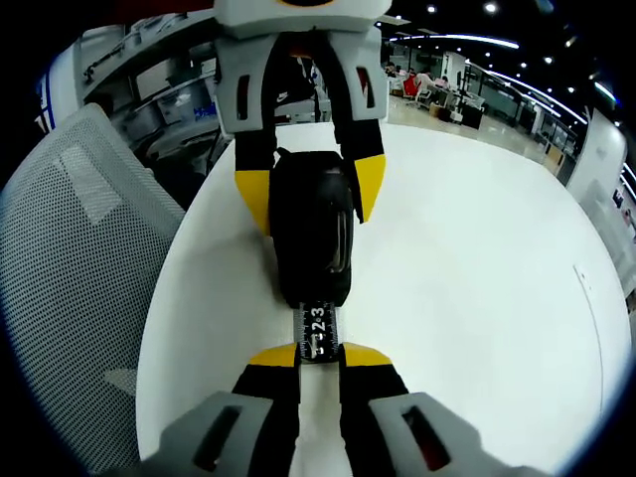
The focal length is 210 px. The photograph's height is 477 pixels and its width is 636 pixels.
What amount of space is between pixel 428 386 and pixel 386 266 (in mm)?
101

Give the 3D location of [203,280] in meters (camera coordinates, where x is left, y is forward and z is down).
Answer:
(0.102, 0.159, 0.030)

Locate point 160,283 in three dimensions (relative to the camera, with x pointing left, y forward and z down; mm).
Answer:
(154, 156, 36)

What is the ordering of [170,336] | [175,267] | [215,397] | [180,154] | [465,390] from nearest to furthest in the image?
[215,397]
[465,390]
[170,336]
[175,267]
[180,154]

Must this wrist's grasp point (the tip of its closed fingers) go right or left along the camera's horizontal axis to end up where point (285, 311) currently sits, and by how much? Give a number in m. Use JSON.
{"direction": "left", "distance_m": 0.030}

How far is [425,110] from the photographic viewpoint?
3.607 m

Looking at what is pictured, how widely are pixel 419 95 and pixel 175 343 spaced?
5.402m

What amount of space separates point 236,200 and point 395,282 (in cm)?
19.5

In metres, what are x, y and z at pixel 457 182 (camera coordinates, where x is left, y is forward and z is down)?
(-0.208, 0.262, -0.097)

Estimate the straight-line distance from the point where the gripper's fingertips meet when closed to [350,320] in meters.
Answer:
0.023

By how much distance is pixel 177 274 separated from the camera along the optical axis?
0.533ft

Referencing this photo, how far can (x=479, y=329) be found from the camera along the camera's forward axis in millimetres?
124

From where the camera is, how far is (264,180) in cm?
11.6

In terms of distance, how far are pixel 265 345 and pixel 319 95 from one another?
1050 mm

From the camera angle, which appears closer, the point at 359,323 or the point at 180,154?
the point at 359,323

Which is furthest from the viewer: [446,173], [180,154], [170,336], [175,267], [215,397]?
[180,154]

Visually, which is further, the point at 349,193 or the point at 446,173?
the point at 446,173

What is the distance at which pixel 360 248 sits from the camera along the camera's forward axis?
0.590 ft

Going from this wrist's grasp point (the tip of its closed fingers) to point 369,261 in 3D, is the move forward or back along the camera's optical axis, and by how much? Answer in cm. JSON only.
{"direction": "forward", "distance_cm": 4.5}

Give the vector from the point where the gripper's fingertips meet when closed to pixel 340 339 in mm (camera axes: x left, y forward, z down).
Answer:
(-8, 5, 0)

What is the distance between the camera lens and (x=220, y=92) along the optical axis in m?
0.084

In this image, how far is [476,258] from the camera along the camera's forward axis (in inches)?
6.69

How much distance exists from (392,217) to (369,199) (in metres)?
0.086

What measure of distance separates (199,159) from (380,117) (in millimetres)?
1332

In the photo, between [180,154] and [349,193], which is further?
[180,154]

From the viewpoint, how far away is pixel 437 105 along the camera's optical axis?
124.24 inches

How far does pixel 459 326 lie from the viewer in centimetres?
12.9
